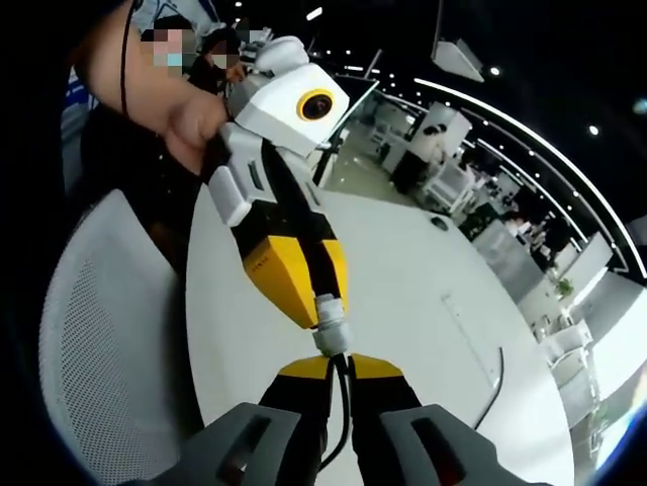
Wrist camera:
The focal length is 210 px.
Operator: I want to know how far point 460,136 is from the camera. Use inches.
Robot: 139.4 inches
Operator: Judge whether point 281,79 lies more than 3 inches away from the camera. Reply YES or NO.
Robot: YES
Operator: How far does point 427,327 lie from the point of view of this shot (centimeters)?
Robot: 41.6 centimeters
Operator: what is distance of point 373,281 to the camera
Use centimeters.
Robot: 45.2 centimeters
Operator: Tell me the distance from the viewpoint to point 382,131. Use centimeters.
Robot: 408.2 centimeters
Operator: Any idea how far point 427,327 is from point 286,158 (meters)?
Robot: 0.431 meters
